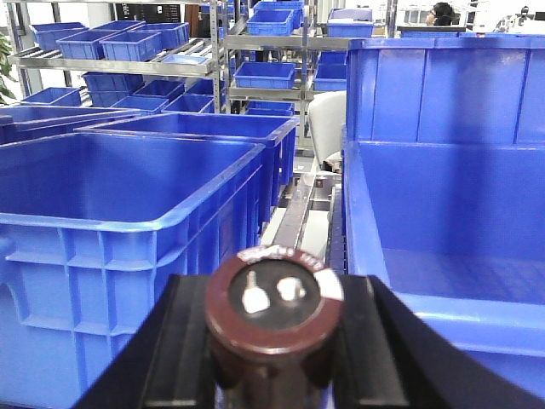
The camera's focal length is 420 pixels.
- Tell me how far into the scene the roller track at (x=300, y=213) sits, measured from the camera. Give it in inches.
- Approximately 32.2 in
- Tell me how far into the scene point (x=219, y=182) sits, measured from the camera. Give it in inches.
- Approximately 15.0 in
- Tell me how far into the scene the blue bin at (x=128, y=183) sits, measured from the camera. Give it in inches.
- Approximately 27.2 in
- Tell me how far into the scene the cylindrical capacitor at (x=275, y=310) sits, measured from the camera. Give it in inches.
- Approximately 3.3 in
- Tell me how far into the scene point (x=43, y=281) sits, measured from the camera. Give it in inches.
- Approximately 11.3 in
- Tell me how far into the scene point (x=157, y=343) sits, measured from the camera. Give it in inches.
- Approximately 3.2 in
